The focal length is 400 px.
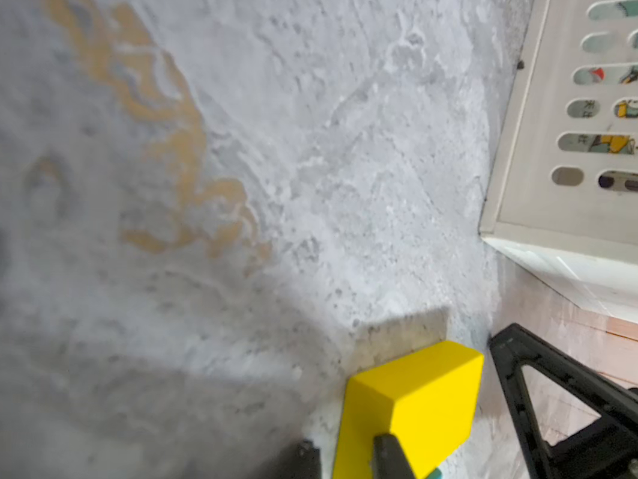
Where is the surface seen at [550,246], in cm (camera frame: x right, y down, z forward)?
(8.2, 0.2, 13.7)

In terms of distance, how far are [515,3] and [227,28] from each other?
130mm

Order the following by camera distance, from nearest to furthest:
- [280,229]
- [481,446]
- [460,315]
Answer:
[280,229] → [460,315] → [481,446]

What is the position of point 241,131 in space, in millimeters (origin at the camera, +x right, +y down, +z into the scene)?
(-13, -17, 70)

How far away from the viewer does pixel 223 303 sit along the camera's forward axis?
0.243 feet

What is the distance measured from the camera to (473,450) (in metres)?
0.201

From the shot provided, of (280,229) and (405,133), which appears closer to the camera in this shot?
(280,229)

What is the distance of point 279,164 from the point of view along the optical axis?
0.252 feet

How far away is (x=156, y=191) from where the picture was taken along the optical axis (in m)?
0.061

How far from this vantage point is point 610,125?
13.2cm

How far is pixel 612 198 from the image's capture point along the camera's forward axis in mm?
128

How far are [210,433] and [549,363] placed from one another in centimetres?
16.3

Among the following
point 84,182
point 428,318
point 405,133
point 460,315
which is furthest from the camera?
point 460,315

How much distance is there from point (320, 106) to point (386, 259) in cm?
4.6

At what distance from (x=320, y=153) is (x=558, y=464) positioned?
182mm

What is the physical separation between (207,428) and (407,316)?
0.069m

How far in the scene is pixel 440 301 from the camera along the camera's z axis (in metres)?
0.141

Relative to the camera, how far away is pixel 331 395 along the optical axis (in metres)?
0.102

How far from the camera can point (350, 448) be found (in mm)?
105

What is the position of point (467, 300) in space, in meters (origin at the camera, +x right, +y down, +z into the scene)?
(0.060, 0.023, 0.159)

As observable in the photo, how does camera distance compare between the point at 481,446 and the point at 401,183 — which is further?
the point at 481,446

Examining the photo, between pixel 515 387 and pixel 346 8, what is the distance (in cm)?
17.3

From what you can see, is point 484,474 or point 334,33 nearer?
point 334,33
